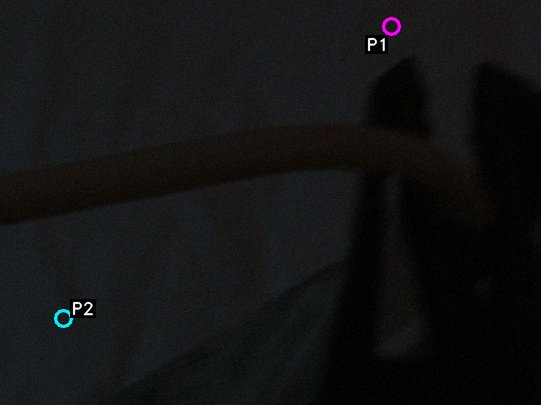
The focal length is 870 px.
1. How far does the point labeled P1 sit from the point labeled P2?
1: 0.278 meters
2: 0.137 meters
1
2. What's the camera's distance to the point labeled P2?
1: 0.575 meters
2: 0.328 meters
1
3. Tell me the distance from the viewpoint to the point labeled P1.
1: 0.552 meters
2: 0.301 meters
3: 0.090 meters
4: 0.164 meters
1
